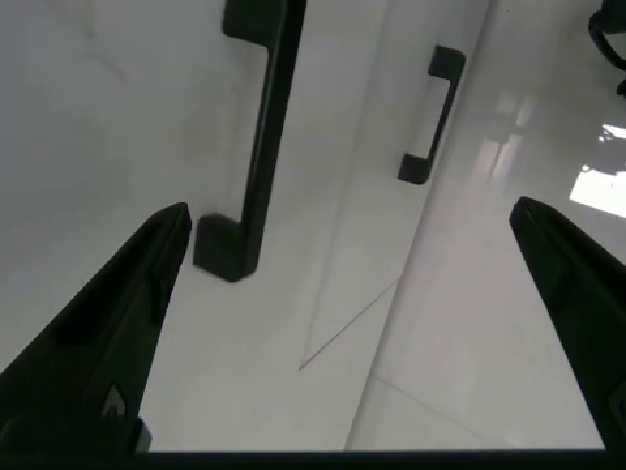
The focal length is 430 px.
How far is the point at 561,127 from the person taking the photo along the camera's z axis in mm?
450

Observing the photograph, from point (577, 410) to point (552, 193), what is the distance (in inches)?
10.96

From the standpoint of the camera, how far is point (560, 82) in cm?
43.9

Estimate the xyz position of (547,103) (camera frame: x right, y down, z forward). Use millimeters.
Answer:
(253, -141, 449)

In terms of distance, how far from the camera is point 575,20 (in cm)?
42.2

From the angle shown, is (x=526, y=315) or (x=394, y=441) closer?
(x=526, y=315)

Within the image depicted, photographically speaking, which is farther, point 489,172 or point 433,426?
point 433,426

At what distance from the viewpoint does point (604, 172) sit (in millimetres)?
445

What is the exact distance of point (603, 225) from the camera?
45.8cm

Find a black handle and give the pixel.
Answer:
[266,146]

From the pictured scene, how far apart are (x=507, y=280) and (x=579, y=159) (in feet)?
0.52

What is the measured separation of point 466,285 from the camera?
1.781 ft

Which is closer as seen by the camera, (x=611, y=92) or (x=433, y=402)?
(x=611, y=92)

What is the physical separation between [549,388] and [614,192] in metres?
0.26

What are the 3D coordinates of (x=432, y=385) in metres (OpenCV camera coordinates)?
(0.173, 0.218, 0.603)

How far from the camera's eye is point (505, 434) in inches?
22.40

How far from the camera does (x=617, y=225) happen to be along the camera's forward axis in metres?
0.45

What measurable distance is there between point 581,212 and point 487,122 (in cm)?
14.6
